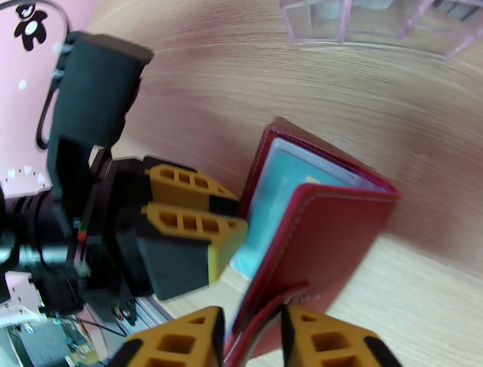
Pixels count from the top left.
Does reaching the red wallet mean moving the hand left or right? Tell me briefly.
Right.

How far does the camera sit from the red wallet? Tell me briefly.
Depth: 0.087 m.

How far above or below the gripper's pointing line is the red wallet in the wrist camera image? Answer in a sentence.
Shift 0.034 m up to line up.

